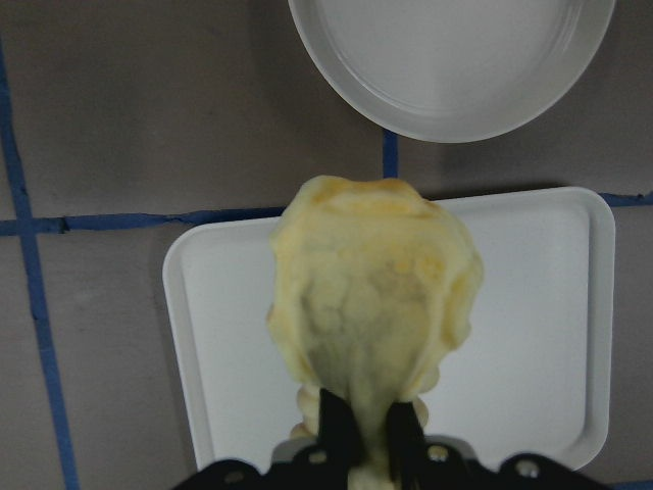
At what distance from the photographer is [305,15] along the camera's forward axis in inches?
10.72

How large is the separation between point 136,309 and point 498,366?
10.21 inches

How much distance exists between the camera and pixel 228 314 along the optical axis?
1.059 feet

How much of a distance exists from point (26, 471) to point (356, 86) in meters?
0.35

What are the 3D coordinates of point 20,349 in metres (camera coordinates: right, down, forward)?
(-0.207, 0.070, 0.317)

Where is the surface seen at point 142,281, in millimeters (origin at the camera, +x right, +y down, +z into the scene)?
(-123, 24, 314)

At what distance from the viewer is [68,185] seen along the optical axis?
0.977 feet

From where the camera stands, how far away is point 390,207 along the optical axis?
6.20 inches

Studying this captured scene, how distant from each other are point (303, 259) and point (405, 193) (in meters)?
0.04

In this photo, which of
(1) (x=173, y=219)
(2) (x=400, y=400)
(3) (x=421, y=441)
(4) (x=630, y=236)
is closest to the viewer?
(3) (x=421, y=441)

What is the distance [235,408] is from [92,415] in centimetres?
9.9

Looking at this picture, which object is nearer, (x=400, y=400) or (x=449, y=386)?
(x=400, y=400)

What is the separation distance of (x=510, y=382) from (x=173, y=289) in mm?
251

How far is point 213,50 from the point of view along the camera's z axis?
0.946 ft

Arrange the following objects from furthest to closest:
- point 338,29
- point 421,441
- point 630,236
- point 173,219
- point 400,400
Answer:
1. point 630,236
2. point 173,219
3. point 338,29
4. point 400,400
5. point 421,441

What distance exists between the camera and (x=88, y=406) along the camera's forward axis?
329 mm

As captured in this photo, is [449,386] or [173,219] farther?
[449,386]

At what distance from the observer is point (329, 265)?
0.15m

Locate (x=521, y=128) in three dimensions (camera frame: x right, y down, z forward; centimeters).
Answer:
(12.8, -7.8, 31.5)

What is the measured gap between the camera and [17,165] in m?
0.29

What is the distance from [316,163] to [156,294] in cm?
13.8

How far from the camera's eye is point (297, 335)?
153 mm
